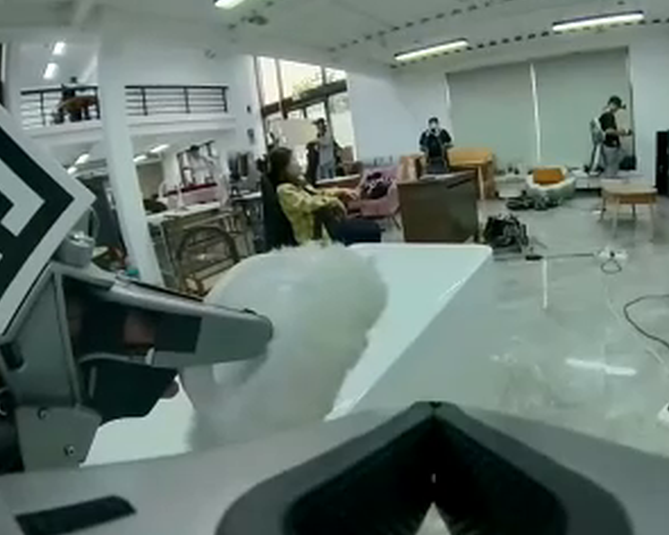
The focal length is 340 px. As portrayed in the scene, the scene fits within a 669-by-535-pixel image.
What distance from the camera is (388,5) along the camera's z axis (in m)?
3.437

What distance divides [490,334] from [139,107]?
8929mm

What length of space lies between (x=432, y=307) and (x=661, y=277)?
197.2 centimetres

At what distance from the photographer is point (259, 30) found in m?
3.881

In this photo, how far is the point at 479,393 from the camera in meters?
1.131

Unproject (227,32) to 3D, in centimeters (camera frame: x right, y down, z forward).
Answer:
(-142.9, -276.6, 370.9)

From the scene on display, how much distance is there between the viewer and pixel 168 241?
3305mm

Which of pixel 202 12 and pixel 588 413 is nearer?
pixel 588 413

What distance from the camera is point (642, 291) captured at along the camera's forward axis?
152.0 cm

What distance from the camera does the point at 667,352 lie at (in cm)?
102.3

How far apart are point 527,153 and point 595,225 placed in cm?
244.6

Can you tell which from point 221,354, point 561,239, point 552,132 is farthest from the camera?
point 552,132

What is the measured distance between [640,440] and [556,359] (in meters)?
0.560

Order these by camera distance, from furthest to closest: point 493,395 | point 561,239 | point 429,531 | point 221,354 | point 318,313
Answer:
point 561,239
point 493,395
point 429,531
point 318,313
point 221,354

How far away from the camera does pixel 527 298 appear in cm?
189.5

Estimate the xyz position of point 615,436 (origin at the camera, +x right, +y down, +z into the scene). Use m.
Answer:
(0.879, 0.592, 0.820)

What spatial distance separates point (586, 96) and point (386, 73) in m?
3.362

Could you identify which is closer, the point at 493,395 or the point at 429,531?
the point at 429,531

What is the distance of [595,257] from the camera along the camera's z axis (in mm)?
2163

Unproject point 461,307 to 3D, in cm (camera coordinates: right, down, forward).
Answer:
(37.3, 12.4, 96.9)

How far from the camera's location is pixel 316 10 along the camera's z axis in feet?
11.240

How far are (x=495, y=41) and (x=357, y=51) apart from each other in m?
2.283

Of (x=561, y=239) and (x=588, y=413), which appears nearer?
(x=588, y=413)
